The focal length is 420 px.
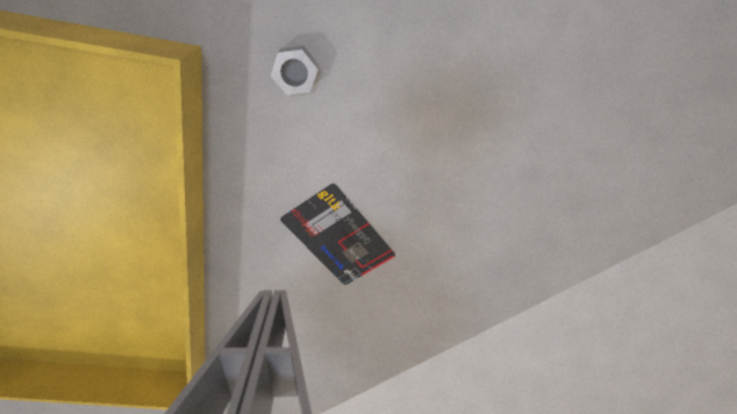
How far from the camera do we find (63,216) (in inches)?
12.39

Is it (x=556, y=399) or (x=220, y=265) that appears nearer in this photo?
(x=220, y=265)

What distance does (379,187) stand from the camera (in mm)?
319

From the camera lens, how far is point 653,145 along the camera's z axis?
1.028 feet

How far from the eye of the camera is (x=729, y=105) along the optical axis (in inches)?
11.81

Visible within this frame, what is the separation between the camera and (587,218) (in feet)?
1.128

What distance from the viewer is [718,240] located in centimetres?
126.2

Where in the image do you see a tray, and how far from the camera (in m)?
[98,214], 0.315 m

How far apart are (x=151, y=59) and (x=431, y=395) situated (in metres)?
1.599

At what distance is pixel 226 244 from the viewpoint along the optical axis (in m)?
0.339

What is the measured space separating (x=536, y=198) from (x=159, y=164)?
0.925ft

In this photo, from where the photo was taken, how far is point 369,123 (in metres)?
0.293

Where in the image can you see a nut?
(285, 79)

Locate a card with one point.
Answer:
(337,234)

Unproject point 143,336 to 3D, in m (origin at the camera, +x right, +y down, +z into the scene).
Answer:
(-0.204, 0.117, 0.382)

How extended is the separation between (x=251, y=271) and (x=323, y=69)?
17.9 centimetres

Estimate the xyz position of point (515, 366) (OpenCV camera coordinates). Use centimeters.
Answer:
(52.7, 57.3, 151.4)

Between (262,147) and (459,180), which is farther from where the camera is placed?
(459,180)

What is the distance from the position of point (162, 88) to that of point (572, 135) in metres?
0.283

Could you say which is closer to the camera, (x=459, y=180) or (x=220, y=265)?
(x=459, y=180)
